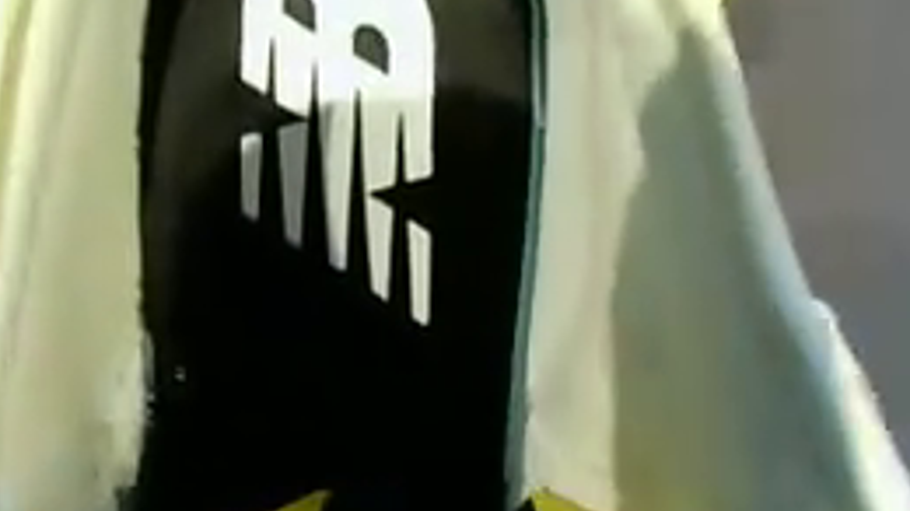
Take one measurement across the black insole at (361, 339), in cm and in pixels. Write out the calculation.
Physical span ≈ 5.7 cm
Edges: (151, 344), (515, 337)
Span in pixels = √((515 - 151)² + (344 - 337)²) = 364 px
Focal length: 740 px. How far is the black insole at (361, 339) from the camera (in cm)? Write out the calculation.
Distance = focal length · physical span / span in pixels = 740 · 5.7 / 364 = 11.6 cm
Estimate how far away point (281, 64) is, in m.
0.106
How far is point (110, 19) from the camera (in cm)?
8.7
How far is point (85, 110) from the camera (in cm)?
8.3
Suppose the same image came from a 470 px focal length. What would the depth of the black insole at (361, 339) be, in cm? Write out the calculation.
Distance = focal length · physical span / span in pixels = 470 · 5.7 / 364 = 7.4 cm
